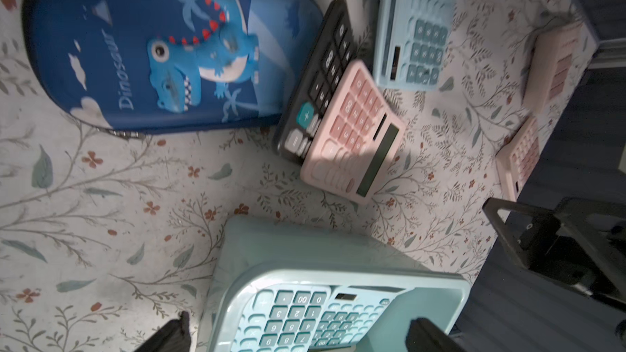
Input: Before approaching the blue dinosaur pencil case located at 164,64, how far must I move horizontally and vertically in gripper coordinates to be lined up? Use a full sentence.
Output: The in-plane displacement from the gripper axis to the blue dinosaur pencil case located at 164,64 amounts to 3.9 inches left and 3.7 inches up.
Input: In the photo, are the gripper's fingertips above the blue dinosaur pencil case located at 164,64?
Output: No.
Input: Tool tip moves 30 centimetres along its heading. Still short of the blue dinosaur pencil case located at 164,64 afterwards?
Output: No
